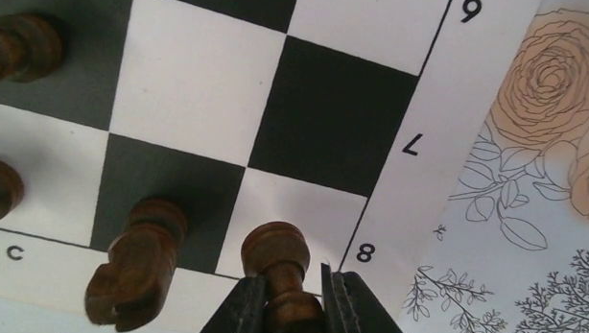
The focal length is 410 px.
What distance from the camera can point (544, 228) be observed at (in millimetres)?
132

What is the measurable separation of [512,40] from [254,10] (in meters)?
0.068

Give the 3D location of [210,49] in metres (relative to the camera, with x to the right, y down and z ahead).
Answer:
(-0.021, -0.029, 0.101)

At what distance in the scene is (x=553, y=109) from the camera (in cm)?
11.6

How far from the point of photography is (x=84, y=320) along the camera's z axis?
131 mm

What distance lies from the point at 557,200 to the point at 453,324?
0.178 ft

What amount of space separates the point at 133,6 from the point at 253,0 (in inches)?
1.12

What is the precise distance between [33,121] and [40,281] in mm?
50

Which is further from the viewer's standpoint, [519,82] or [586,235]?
[586,235]

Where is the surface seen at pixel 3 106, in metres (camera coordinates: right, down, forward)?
(-0.073, -0.015, 0.102)

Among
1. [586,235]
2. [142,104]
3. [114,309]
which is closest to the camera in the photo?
[114,309]

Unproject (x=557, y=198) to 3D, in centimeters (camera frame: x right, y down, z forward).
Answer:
(8.2, 1.0, 12.8)

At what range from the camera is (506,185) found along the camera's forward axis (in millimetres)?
125

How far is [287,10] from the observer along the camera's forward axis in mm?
99

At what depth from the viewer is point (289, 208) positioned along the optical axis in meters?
0.120

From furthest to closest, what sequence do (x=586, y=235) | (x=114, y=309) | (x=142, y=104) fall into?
(x=586, y=235) > (x=142, y=104) > (x=114, y=309)

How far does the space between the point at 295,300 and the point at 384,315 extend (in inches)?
0.76

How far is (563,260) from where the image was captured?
137 mm

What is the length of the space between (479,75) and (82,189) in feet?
0.368

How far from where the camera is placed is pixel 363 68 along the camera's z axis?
0.106 meters

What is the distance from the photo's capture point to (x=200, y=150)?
11.1 centimetres

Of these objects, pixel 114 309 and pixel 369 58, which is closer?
pixel 114 309

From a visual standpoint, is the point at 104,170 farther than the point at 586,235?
No
